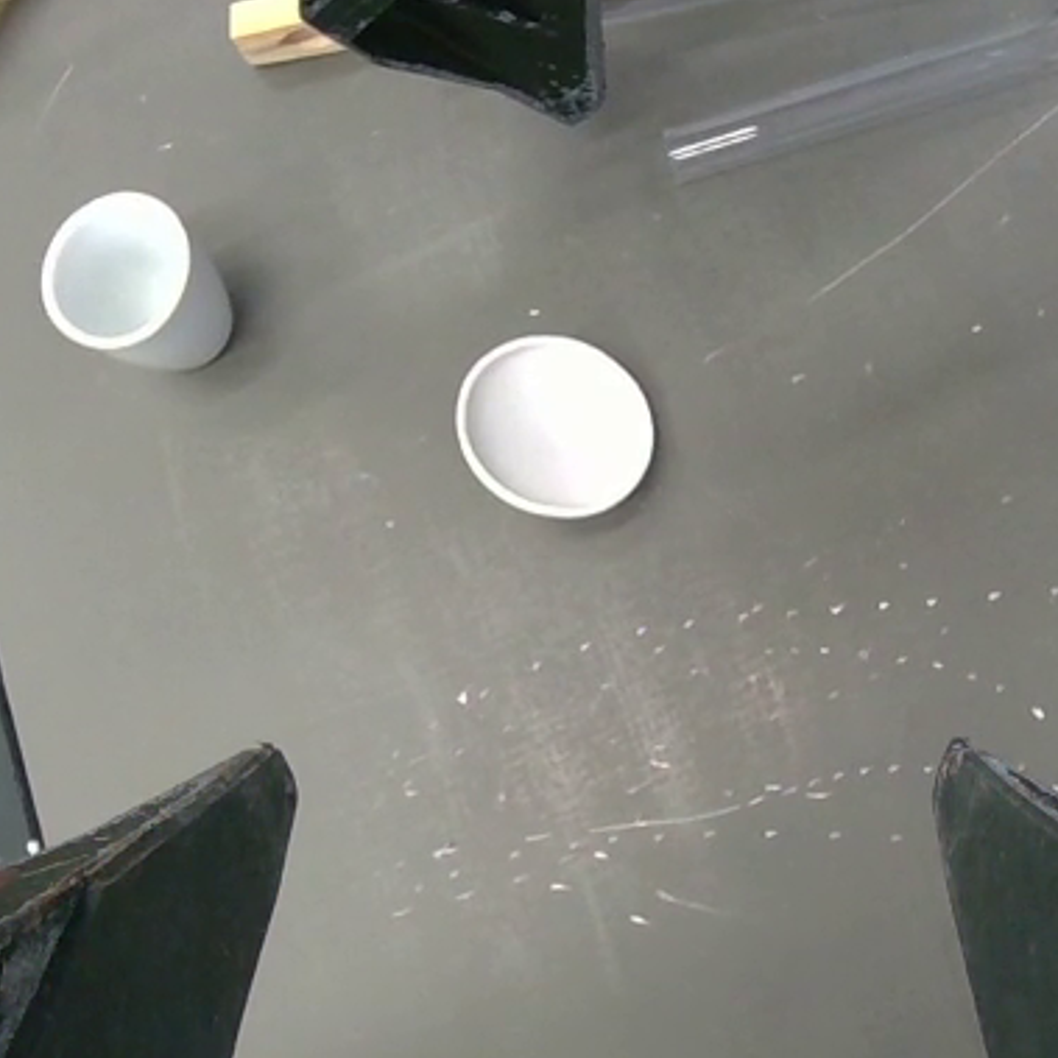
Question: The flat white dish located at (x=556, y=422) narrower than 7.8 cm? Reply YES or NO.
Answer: YES

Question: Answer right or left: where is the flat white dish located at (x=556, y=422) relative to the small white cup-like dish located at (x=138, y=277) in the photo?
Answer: Right

